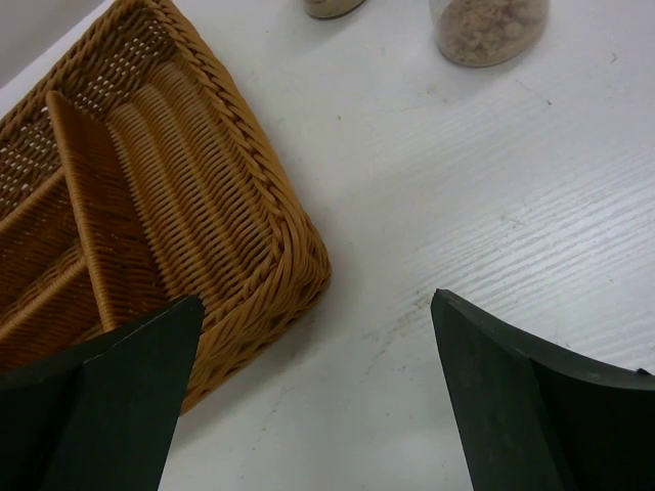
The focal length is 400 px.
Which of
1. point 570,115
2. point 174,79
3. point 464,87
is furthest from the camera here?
point 174,79

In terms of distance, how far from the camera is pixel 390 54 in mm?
266

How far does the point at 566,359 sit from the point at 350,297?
153 mm

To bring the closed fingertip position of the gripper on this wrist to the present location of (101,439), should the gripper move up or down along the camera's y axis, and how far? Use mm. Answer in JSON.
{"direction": "down", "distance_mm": 21}

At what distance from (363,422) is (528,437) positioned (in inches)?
5.61

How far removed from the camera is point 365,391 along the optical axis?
21.1 cm

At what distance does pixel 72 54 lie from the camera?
1.056 feet

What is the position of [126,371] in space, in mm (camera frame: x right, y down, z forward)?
(-48, 29, 94)

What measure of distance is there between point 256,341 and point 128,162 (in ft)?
0.660

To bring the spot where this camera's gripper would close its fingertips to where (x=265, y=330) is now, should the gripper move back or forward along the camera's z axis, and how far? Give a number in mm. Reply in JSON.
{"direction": "forward", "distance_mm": 70}

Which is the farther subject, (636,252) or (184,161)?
(184,161)

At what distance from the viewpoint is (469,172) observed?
0.726 feet

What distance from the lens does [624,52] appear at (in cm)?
20.5

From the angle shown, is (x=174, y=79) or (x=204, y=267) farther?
(x=174, y=79)

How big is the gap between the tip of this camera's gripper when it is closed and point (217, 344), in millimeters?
65

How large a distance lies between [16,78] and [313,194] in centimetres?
47.5

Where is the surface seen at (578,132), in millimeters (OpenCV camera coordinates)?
(128, -60, 204)

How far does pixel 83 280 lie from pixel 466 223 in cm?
23.8

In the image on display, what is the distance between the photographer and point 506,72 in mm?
229

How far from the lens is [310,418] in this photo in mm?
219

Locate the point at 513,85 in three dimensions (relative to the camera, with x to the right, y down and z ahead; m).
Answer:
(0.104, -0.092, 0.225)

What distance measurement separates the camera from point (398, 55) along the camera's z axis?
0.263 meters

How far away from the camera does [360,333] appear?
22.1 cm

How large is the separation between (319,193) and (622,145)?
163mm

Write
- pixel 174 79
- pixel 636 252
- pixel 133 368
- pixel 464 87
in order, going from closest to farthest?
pixel 133 368 → pixel 636 252 → pixel 464 87 → pixel 174 79

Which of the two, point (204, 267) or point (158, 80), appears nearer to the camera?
point (204, 267)

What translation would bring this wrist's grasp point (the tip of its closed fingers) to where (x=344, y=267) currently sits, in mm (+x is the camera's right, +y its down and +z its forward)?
(14, -8, 87)
